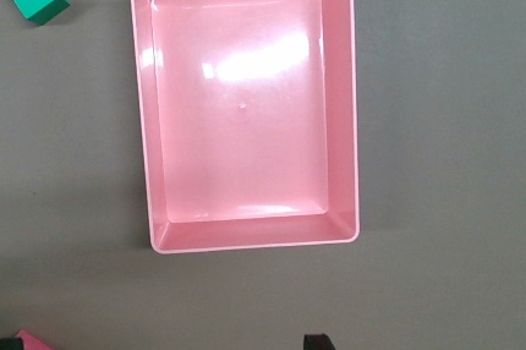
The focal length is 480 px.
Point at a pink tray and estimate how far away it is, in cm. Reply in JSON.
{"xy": [246, 69], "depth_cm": 61.2}
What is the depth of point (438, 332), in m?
0.657
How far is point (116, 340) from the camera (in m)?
0.674
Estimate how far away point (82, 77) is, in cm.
62.1
